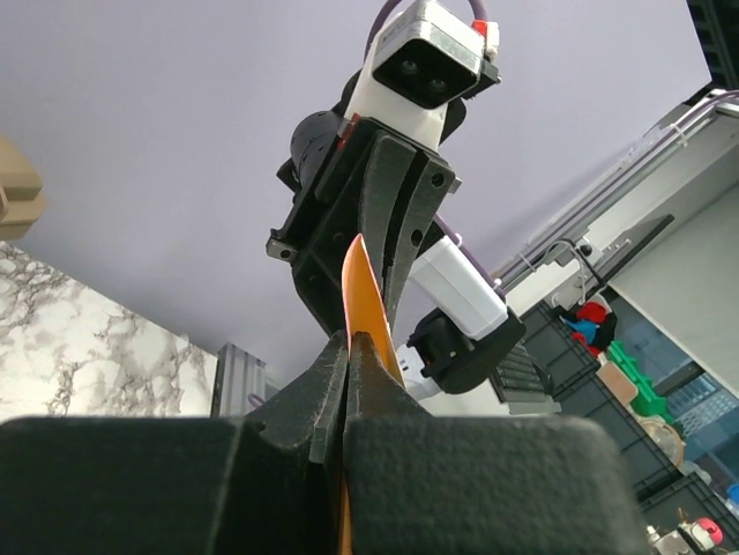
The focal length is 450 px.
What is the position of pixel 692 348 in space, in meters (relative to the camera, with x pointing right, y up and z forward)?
(1.710, -0.351, 2.401)

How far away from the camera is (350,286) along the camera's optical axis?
13.7cm

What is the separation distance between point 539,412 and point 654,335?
82.40 inches

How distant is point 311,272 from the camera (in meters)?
0.260

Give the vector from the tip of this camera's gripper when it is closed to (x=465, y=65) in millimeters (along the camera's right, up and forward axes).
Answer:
(50, 122, 64)

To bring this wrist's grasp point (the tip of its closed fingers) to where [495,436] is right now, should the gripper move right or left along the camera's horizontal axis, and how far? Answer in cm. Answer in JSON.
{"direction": "right", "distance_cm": 1.6}

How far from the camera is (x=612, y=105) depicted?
73.3 cm

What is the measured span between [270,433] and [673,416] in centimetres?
281.2

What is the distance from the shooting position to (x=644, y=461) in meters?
1.938

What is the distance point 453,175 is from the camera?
0.247 metres

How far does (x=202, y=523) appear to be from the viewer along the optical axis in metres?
0.030

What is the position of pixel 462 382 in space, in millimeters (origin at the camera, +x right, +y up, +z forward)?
(108, -120, 548)

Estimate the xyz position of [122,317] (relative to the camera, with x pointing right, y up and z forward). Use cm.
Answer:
(-39.9, -5.5, 71.7)

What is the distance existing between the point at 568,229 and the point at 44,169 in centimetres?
84.5

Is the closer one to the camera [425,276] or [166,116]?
[425,276]

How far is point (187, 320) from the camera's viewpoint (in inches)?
32.22

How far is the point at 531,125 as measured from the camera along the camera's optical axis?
2.378 ft

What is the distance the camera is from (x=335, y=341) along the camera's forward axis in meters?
0.131

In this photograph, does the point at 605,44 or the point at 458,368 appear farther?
the point at 605,44

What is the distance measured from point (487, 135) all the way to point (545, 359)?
2.128m

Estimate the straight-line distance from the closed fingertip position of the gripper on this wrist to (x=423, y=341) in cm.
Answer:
42.9

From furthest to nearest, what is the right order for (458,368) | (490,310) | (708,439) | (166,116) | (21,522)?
(708,439) > (166,116) > (458,368) > (490,310) > (21,522)

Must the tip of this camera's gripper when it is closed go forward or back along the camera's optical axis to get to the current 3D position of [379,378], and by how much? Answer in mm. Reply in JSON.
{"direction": "back", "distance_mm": 48}

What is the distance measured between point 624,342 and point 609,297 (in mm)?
352

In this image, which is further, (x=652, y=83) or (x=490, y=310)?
(x=652, y=83)

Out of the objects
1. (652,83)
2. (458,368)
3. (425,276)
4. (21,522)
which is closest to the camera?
(21,522)

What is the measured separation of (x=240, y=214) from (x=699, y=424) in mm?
2508
